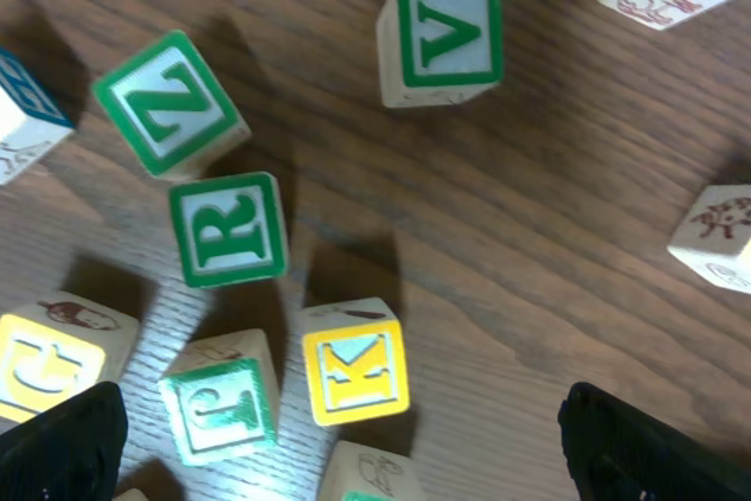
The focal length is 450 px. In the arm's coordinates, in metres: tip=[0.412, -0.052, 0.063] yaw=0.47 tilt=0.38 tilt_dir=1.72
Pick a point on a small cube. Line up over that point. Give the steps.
Small cube: pixel (353, 345)
Spot straight below the gripper: (319, 351)
Error right in the image ≈ 0.011 m
Error up in the image ≈ 0.001 m
Image right, in the arm's axes = (cos(yaw), sin(yaw)) = (cos(0.47), sin(0.47)) = (0.892, 0.453)
Image up, in the arm's axes = (-sin(yaw), cos(yaw)) = (-0.453, 0.892)
Move = error right · image right + error up · image up = 0.011 · (0.892, 0.453) + 0.001 · (-0.453, 0.892) = (0.009, 0.006) m
New position = tip + move = (0.412, -0.052) + (0.009, 0.006) = (0.421, -0.046) m
Length of the move = √(0.009² + 0.006²) = 0.011 m
Lined up to begin with (within 0.02 m)? 0.011 < 0.02, so yes
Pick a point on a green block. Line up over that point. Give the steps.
Green block: pixel (227, 210)
Spot straight below the gripper: (319, 351)
Error right in the image ≈ -0.026 m
Error up in the image ≈ 0.041 m
Image right, in the arm's axes = (cos(yaw), sin(yaw)) = (cos(0.47), sin(0.47)) = (0.892, 0.453)
Image up, in the arm's axes = (-sin(yaw), cos(yaw)) = (-0.453, 0.892)
Move = error right · image right + error up · image up = -0.026 · (0.892, 0.453) + 0.041 · (-0.453, 0.892) = (-0.042, 0.025) m
New position = tip + move = (0.412, -0.052) + (-0.042, 0.025) = (0.370, -0.027) m
Length of the move = √((-0.042)² + 0.025²) = 0.049 m
Lined up to begin with (within 0.02 m)? 0.049 ≥ 0.02, so no
